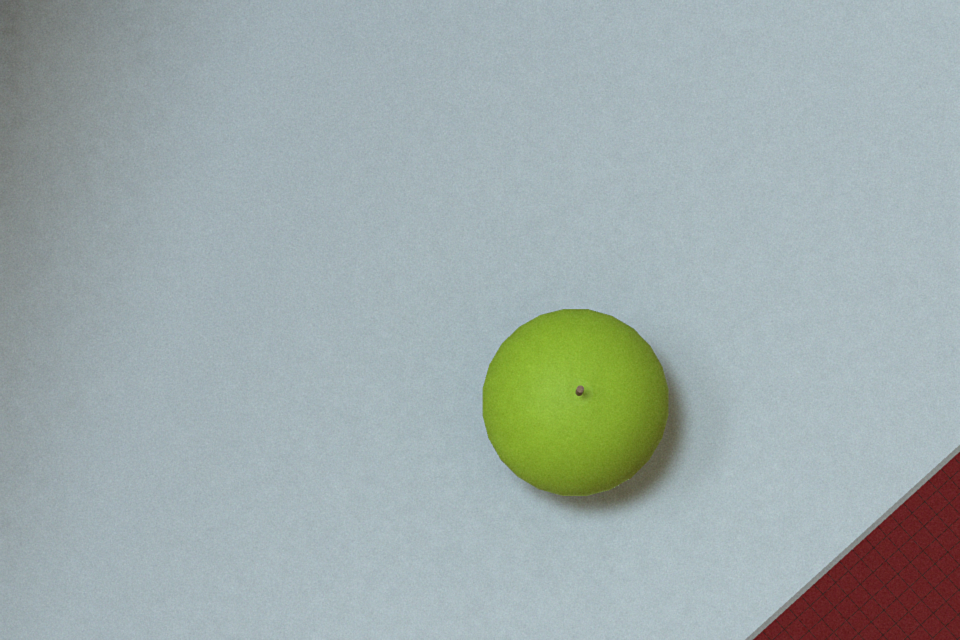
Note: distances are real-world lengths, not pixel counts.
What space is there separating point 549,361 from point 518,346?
1.5 centimetres

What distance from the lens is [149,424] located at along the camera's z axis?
0.976 metres

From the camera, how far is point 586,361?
92.0 centimetres

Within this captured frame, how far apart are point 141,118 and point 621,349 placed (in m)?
0.206

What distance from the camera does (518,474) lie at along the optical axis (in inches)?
36.96

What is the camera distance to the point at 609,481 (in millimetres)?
932

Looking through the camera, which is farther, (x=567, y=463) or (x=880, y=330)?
(x=880, y=330)

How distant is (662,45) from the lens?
0.998 metres

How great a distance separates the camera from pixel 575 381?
0.917 m

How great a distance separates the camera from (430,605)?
3.173ft

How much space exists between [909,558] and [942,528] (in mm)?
31

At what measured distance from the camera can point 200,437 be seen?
97.5cm

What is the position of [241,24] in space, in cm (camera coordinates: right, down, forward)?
(-8.9, -11.1, 99.7)

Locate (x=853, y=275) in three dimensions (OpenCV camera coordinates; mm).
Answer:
(138, -16, 986)

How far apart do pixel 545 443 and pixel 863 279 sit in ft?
0.485

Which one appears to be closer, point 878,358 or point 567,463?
point 567,463

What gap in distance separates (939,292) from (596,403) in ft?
0.497

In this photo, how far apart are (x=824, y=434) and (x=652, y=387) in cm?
8.4

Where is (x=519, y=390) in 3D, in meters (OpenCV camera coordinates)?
(0.014, 0.024, 0.922)

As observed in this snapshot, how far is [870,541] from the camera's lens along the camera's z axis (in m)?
1.845

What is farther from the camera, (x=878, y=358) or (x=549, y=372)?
(x=878, y=358)
